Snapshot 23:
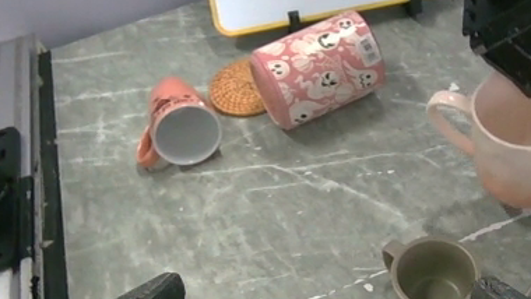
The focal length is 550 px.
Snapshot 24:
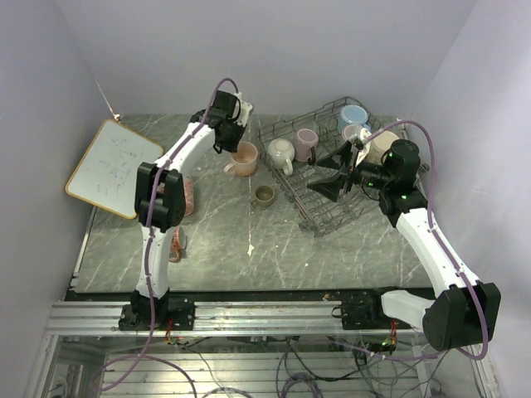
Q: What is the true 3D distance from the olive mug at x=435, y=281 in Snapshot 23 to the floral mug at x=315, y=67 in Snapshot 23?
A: 23.7 cm.
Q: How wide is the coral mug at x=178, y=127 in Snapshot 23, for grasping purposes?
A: 6.8 cm.
